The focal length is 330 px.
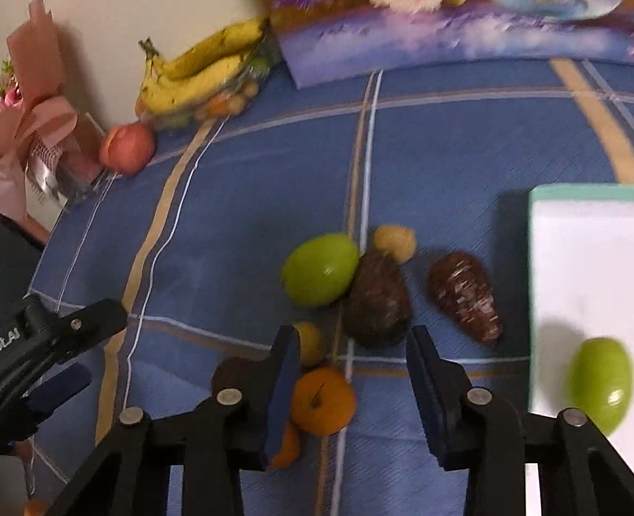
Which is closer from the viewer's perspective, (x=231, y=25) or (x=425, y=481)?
(x=425, y=481)

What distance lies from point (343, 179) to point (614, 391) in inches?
9.06

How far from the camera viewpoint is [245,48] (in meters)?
0.336

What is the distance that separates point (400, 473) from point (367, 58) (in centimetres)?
36.9

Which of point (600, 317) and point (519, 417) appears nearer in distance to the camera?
point (519, 417)

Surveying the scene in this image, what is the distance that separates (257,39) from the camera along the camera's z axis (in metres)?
0.327

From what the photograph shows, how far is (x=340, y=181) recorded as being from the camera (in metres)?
0.254

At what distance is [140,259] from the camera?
0.319 m

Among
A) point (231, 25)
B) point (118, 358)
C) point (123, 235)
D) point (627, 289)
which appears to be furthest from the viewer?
point (123, 235)

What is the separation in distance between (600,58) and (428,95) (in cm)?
21.8

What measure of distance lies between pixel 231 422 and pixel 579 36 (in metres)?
0.417

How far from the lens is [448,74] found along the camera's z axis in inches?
10.79

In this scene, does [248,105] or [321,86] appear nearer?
[321,86]

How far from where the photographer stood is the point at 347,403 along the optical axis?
0.523 ft

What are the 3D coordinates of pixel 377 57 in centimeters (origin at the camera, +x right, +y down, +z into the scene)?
(6.0, -21.5, 30.4)

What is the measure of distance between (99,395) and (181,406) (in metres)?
0.124

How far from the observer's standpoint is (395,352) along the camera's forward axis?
0.590ft

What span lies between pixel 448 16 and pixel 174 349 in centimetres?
39.7

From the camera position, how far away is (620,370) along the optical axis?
94mm

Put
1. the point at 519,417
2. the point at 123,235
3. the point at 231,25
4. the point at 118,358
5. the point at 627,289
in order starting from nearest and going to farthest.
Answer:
the point at 519,417, the point at 627,289, the point at 118,358, the point at 231,25, the point at 123,235

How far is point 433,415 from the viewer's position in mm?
75

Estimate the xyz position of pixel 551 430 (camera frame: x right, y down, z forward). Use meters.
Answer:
(0.059, 0.045, 0.060)

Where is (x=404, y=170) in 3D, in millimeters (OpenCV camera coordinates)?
(65, -66, 235)
